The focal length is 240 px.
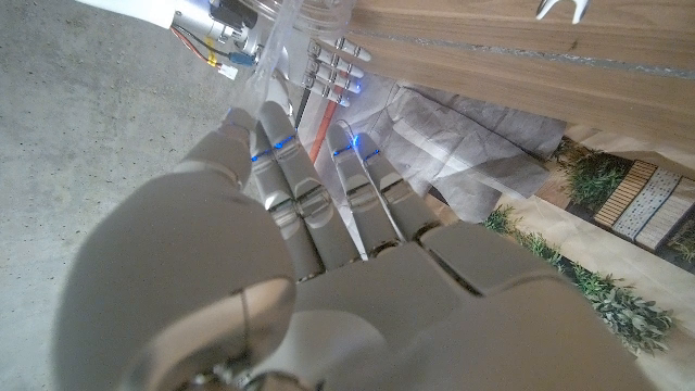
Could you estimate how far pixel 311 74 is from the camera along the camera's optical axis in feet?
1.21

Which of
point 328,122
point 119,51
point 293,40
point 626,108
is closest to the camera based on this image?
point 293,40

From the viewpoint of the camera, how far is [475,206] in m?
0.59

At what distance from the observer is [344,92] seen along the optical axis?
0.42 m

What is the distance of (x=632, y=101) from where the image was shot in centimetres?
33.9

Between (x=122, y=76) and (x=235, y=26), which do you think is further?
(x=122, y=76)

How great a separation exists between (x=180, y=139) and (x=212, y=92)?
0.514 feet

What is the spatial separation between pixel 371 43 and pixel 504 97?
298mm

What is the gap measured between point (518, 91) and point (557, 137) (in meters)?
0.15

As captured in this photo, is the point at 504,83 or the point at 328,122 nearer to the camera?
the point at 504,83

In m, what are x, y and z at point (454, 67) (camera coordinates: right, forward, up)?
(0.217, 0.470, 0.237)

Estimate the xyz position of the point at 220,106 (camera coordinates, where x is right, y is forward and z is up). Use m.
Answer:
(-0.378, 0.760, 0.270)

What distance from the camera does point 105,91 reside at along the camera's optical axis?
1.827 feet

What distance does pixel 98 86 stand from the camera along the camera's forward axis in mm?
544

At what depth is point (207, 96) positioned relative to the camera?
0.72 meters

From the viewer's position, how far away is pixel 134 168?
0.66 m

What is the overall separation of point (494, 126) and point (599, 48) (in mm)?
330

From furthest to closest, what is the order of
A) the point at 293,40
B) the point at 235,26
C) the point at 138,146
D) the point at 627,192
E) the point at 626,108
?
the point at 138,146, the point at 627,192, the point at 626,108, the point at 293,40, the point at 235,26

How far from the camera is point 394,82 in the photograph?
2.396ft

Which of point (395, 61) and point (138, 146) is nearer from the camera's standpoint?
point (395, 61)

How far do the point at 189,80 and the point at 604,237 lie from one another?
1.01 metres

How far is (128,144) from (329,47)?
59.5 centimetres

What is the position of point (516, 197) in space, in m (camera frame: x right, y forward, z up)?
(0.383, 0.534, 0.008)
